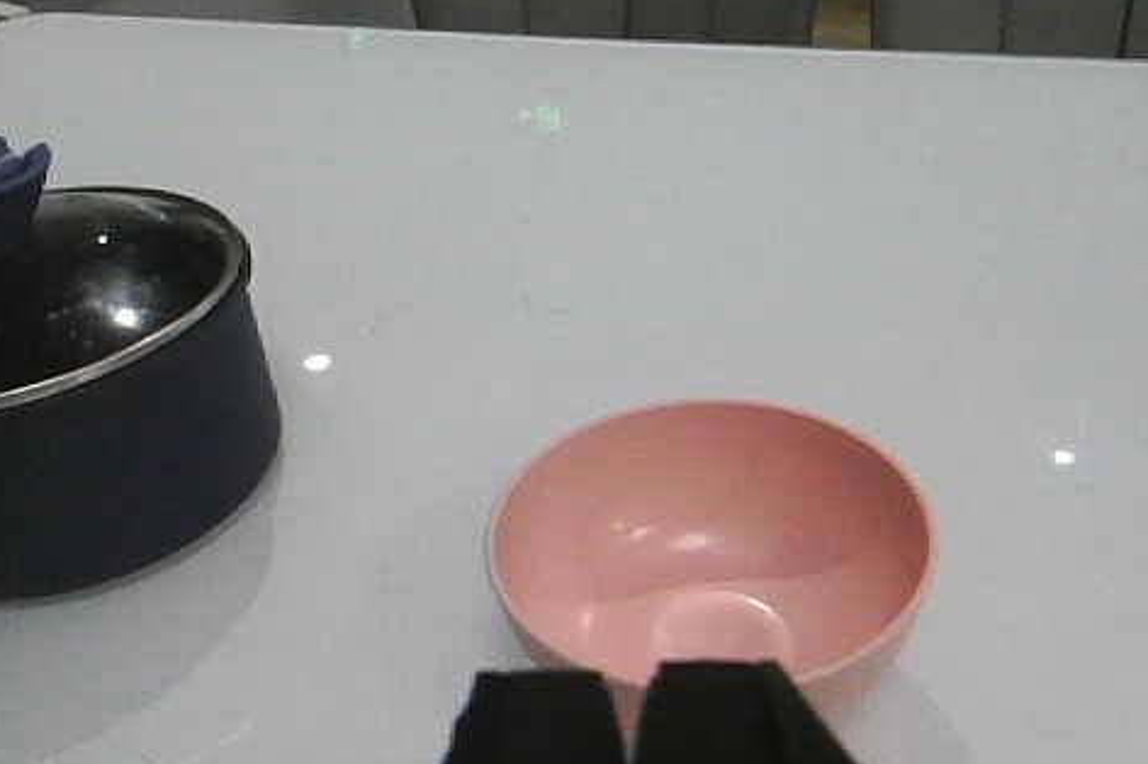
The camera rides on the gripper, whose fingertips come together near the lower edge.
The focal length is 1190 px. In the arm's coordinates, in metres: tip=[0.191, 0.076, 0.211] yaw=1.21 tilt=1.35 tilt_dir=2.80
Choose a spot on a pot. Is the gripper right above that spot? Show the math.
Pot: at (54, 407)
Where the gripper would land: (633, 758)
Offset right in the image: about -0.191 m
Offset up in the image: about 0.248 m
Image right, in the arm's axes = (cos(yaw), sin(yaw)) = (cos(1.21), sin(1.21)) = (0.353, 0.936)
Image up, in the arm's axes = (-sin(yaw), cos(yaw)) = (-0.936, 0.353)
Move = offset right * image right + offset up * image up = -0.191 * (0.353, 0.936) + 0.248 * (-0.936, 0.353) = (-0.300, -0.091) m
Target = tip + move = (0.191, 0.076) + (-0.300, -0.091) = (-0.109, -0.015) m
Distance to move = sqrt((-0.300)^2 + (-0.091)^2) = 0.313 m
Lined up (within 0.02 m)? 0.313 >= 0.02, so no
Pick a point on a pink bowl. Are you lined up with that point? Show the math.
Pink bowl: at (682, 529)
Where the gripper would land: (633, 758)
Offset right in the image: about 0.006 m
Offset up in the image: about 0.248 m
Image right, in the arm's axes = (cos(yaw), sin(yaw)) = (cos(1.21), sin(1.21)) = (0.353, 0.936)
Image up, in the arm's axes = (-sin(yaw), cos(yaw)) = (-0.936, 0.353)
Move = offset right * image right + offset up * image up = 0.006 * (0.353, 0.936) + 0.248 * (-0.936, 0.353) = (-0.230, 0.093) m
Target = tip + move = (0.191, 0.076) + (-0.230, 0.093) = (-0.039, 0.169) m
Distance to move = sqrt((-0.230)^2 + 0.093^2) = 0.248 m
Lined up (within 0.02 m)? 0.248 >= 0.02, so no
